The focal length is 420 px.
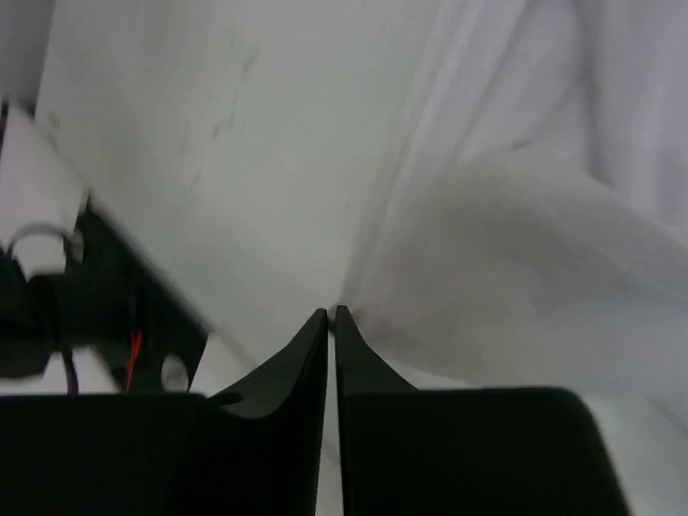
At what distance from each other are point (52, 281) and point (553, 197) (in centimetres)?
33.0

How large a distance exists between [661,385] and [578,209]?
71mm

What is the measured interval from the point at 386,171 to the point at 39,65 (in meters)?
0.48

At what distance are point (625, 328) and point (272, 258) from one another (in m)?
0.18

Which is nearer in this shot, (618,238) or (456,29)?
(618,238)

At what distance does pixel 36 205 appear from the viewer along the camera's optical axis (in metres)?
0.45

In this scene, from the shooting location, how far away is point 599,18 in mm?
159

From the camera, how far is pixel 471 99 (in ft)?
0.62

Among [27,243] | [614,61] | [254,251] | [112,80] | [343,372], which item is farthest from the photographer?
[27,243]

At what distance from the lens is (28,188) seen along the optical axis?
46.0 centimetres

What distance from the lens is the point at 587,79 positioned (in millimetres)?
162

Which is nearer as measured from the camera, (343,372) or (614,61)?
(343,372)

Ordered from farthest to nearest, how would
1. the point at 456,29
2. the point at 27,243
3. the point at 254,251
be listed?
the point at 27,243 → the point at 254,251 → the point at 456,29

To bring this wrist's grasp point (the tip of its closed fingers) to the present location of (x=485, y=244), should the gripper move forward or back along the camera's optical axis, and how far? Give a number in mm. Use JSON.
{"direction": "forward", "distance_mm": 38}

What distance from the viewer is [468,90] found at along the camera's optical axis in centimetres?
18.8

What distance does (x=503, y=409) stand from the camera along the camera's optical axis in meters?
0.03

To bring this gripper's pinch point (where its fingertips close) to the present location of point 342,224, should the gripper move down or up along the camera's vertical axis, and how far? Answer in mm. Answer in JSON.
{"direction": "up", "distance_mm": 40}

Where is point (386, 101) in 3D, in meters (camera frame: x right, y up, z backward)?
(0.020, 0.081, -0.212)

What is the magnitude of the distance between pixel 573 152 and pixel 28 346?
324 mm

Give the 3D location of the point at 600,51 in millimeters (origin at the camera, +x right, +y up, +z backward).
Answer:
(97, 80, -159)

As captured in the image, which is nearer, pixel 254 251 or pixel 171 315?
pixel 254 251

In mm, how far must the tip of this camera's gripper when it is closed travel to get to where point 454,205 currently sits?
84

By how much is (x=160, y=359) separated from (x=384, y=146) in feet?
0.77

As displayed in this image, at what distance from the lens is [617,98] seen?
0.16 m

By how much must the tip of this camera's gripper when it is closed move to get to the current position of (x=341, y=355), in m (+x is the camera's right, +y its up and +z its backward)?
(0.004, -0.003, 0.050)

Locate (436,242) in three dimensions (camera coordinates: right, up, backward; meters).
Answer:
(0.043, 0.009, -0.200)

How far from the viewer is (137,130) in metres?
0.34
